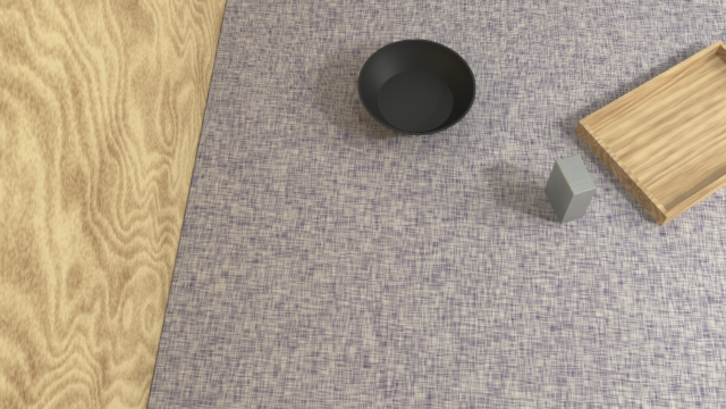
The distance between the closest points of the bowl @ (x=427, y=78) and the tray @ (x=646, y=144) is 4.3 in.
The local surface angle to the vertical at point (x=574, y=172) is 90°.
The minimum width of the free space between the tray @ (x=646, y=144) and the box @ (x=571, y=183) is 1.9 in.
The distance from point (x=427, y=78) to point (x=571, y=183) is 8.2 in.
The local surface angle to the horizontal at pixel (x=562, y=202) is 90°.
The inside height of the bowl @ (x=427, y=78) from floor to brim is 1.0 in.
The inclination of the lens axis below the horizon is 61°.
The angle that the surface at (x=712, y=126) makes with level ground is 0°.
